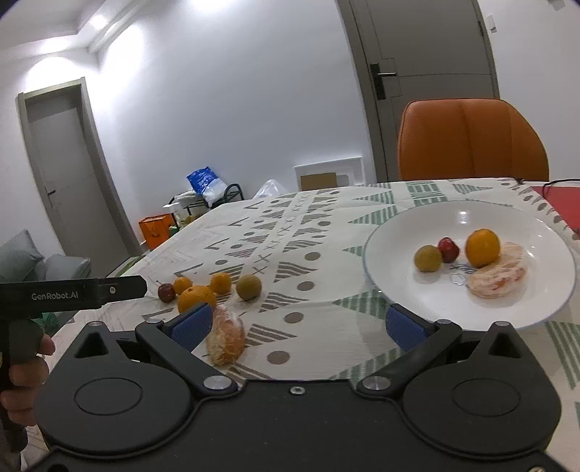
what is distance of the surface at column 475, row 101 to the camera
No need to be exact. It's 60 cm away.
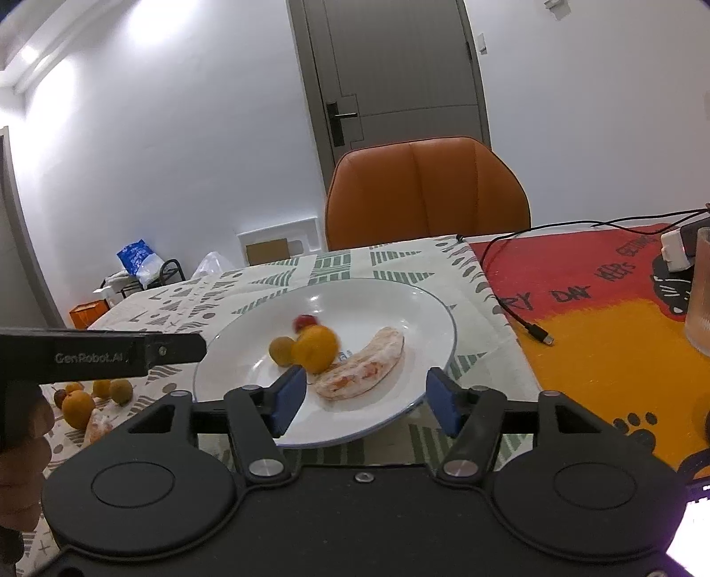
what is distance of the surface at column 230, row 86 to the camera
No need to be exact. It's 140 cm away.
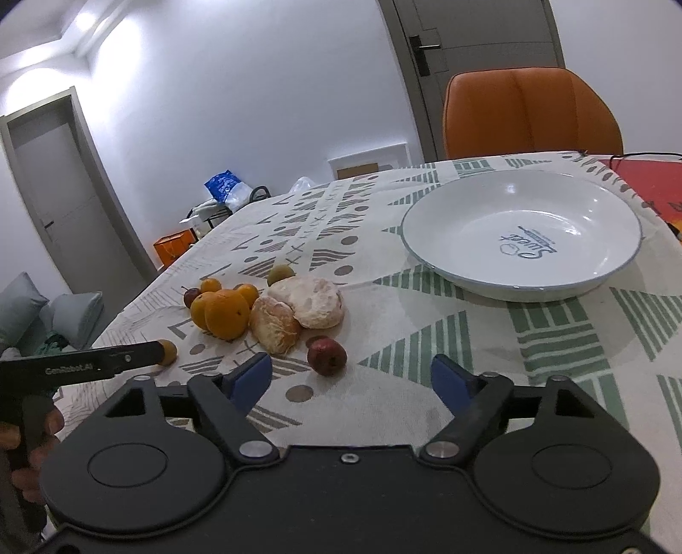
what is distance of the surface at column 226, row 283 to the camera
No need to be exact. It's 36 cm away.
